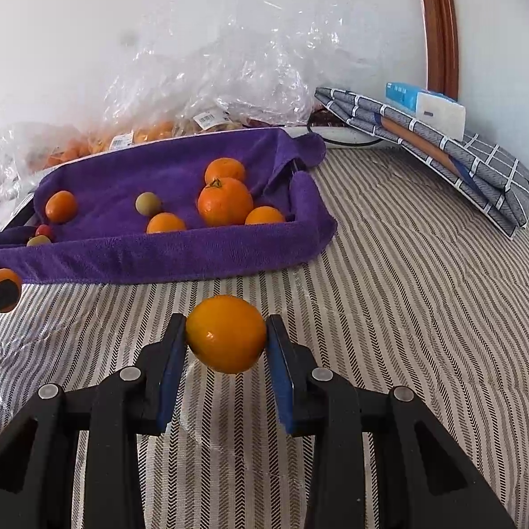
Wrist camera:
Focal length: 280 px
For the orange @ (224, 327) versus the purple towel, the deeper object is the purple towel.
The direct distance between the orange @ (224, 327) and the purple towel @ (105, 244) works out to 12.4 centimeters.
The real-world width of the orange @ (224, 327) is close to 3.4 centimeters.
